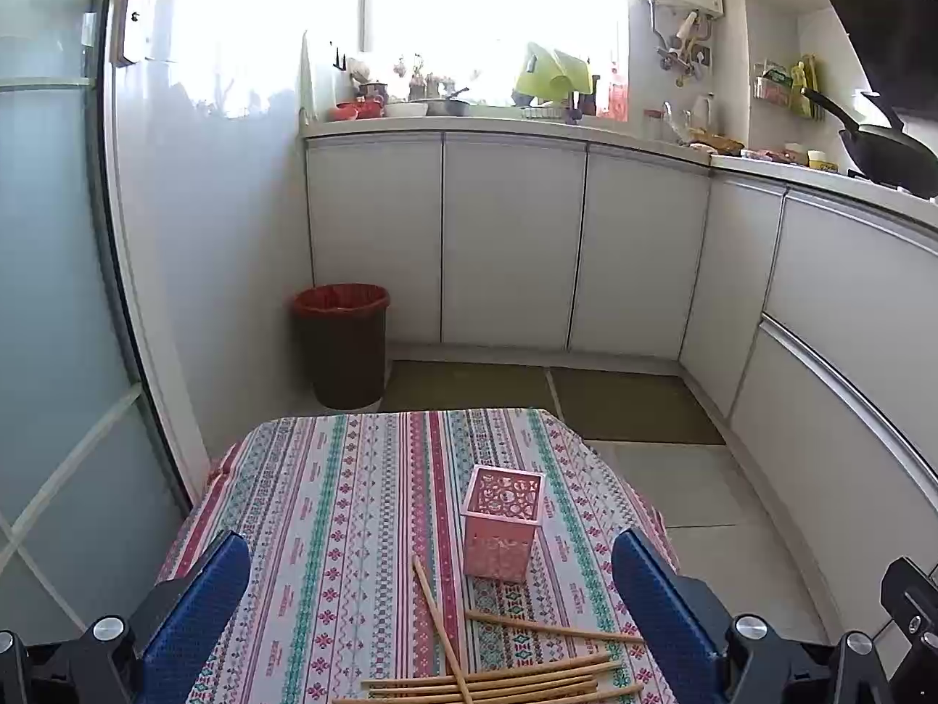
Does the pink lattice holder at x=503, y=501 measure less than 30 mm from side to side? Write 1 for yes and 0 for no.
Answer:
0
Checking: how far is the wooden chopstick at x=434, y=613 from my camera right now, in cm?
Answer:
42.5 cm
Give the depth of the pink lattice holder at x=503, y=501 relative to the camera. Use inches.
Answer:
18.1 in
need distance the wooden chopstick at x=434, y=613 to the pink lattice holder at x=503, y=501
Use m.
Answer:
0.137 m
